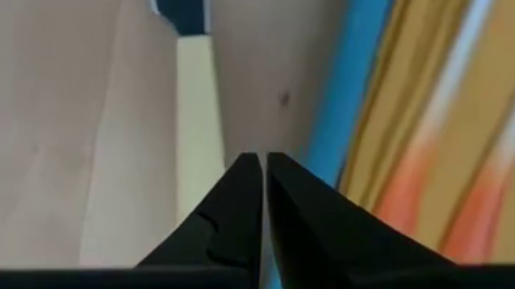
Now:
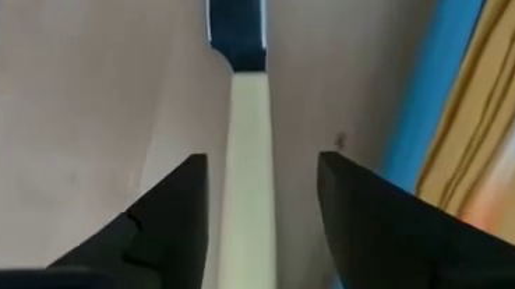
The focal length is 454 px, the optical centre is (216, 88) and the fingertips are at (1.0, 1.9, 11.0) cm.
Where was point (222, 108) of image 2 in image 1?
[169, 71]
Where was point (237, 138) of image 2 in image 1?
[186, 99]
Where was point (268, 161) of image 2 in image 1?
[214, 118]
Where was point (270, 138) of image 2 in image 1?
[214, 97]
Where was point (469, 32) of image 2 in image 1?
out of view
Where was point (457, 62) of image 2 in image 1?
[382, 13]
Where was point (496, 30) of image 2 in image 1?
out of view
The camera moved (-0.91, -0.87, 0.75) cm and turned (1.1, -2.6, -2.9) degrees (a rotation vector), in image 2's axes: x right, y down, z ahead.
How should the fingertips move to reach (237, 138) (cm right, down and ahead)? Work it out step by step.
Same point in image 1: (186, 99)
Lens distortion: small
With the camera's turn undone = (186, 99) rotated by (-1.1, 2.6, 2.9) degrees = (206, 107)
Parallax in x = 206 − 237 = -31 px
Pixels from centre = 206 − 216 = -10 px
Depth = (focal length × move right − pixels from centre × move ahead) ÷ parallax = (454 × (-0.91) − (-10) × 0.75) ÷ (-31) = (-413.14 − (-7.5)) ÷ (-31) = -405.64 ÷ (-31) = 13.1 cm
Right of the camera = (x − centre x) × depth ÷ focal length = (237 − 216) × 13.1 ÷ 454 = 0.6 cm
Down from the camera = (y − centre y) × depth ÷ focal length = (138 − 88) × 13.1 ÷ 454 = 1.4 cm
Offset = (right, down, depth) − fingertips = (0.6, 1.4, 13.1) − (1.0, 1.9, 11.0) = (-0.4, -0.5, 2.1) cm
If I closed now, would that point be between the fingertips? no
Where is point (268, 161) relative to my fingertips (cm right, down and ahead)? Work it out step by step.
Same point in image 1: (214, 118)
Lens distortion: small
With the camera's turn undone = (214, 118) rotated by (-1.1, 2.6, 2.9) degrees = (233, 127)
Parallax in x = 233 − 268 = -35 px
Pixels from centre = 233 − 216 = 17 px
Depth = (focal length × move right − pixels from centre × move ahead) ÷ parallax = (454 × (-0.91) − 17 × 0.75) ÷ (-35) = (-413.14 − 12.75) ÷ (-35) = -425.89 ÷ (-35) = 12.2 cm
Right of the camera = (x − centre x) × depth ÷ focal length = (268 − 216) × 12.2 ÷ 454 = 1.4 cm
Down from the camera = (y − centre y) × depth ÷ focal length = (161 − 88) × 12.2 ÷ 454 = 2.0 cm
Offset = (right, down, depth) − fingertips = (1.4, 2.0, 12.2) − (1.0, 1.9, 11.0) = (0.4, 0.1, 1.2) cm
If I closed now, would that point be between the fingertips? maybe
